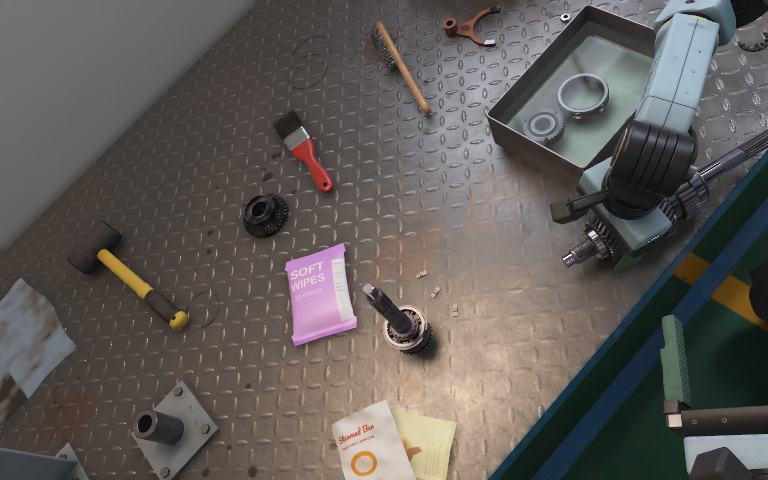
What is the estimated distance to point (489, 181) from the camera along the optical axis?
100.9 cm

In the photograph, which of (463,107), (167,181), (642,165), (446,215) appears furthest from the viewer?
(167,181)

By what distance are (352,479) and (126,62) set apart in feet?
3.258

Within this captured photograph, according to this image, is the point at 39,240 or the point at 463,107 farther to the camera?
the point at 39,240

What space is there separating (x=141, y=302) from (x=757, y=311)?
1.219m

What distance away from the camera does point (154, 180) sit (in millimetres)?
1284

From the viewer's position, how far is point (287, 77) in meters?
1.285

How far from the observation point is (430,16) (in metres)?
1.222

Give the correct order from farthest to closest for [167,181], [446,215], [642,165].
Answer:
[167,181], [446,215], [642,165]

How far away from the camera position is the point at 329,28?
130.8 centimetres

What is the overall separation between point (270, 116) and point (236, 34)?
292 mm

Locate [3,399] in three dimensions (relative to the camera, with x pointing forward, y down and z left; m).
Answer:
(1.156, 0.303, 0.723)

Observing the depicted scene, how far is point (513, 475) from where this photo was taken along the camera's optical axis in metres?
1.396

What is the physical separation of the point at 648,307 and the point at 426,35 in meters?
0.829

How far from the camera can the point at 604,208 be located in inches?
29.43

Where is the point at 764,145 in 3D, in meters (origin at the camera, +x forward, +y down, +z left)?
(0.830, -0.129, -0.519)

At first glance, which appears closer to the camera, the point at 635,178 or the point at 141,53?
the point at 635,178

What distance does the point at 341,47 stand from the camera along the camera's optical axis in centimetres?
127.0

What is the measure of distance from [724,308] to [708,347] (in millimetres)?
102

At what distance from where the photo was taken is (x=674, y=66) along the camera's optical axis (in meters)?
0.676

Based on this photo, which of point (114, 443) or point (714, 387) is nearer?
point (114, 443)

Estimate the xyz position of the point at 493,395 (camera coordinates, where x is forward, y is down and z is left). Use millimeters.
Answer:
(855, 219, -154)

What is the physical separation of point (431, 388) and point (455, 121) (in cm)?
47.6
